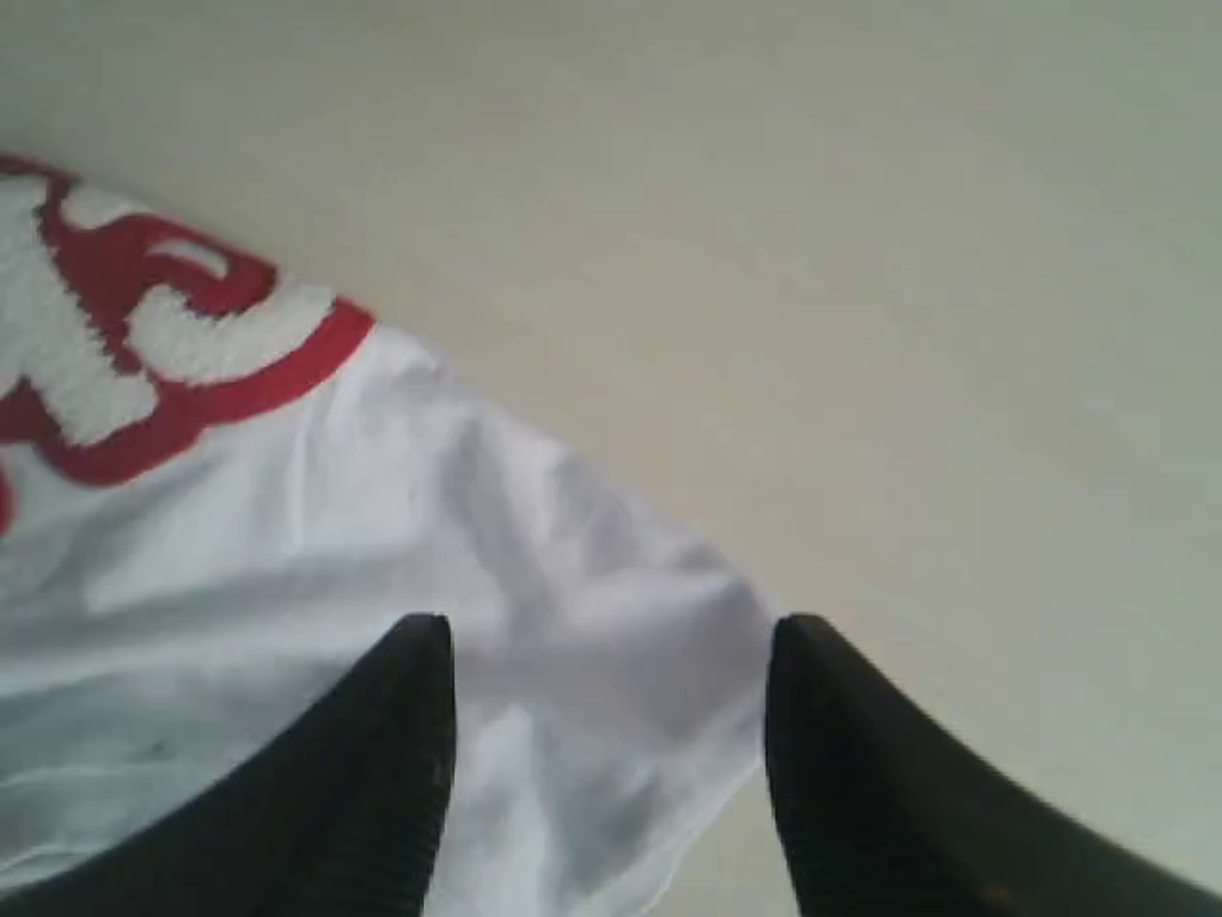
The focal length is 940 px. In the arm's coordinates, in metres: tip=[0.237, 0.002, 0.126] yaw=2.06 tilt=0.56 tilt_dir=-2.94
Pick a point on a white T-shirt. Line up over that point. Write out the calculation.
White T-shirt: at (575, 633)
Spot straight below the gripper: (512, 631)
Offset right in the image ≈ 0.017 m
Offset up in the image ≈ 0.000 m
Image right, in the arm's axes = (cos(yaw), sin(yaw)) = (cos(2.06), sin(2.06)) = (-0.470, 0.883)
Image up, in the arm's axes = (-sin(yaw), cos(yaw)) = (-0.883, -0.470)
Move = offset right · image right + offset up · image up = 0.017 · (-0.470, 0.883) + 0.000 · (-0.883, -0.470) = (-0.008, 0.015) m
New position = tip + move = (0.237, 0.002) + (-0.008, 0.015) = (0.229, 0.017) m
Distance to move = √((-0.008)² + 0.015²) = 0.017 m
Already lined up (within 0.02 m)? 0.017 < 0.02, so yes
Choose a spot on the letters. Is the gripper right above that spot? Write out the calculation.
Letters: at (134, 344)
Spot straight below the gripper: (512, 631)
Offset right in the image ≈ -0.101 m
Offset up in the image ≈ 0.072 m
Image right, in the arm's axes = (cos(yaw), sin(yaw)) = (cos(2.06), sin(2.06)) = (-0.470, 0.883)
Image up, in the arm's axes = (-sin(yaw), cos(yaw)) = (-0.883, -0.470)
Move = offset right · image right + offset up · image up = -0.101 · (-0.470, 0.883) + 0.072 · (-0.883, -0.470) = (-0.016, -0.123) m
New position = tip + move = (0.237, 0.002) + (-0.016, -0.123) = (0.221, -0.121) m
Distance to move = √((-0.016)² + (-0.123)²) = 0.124 m
Lined up (within 0.02 m)? 0.124 ≥ 0.02, so no
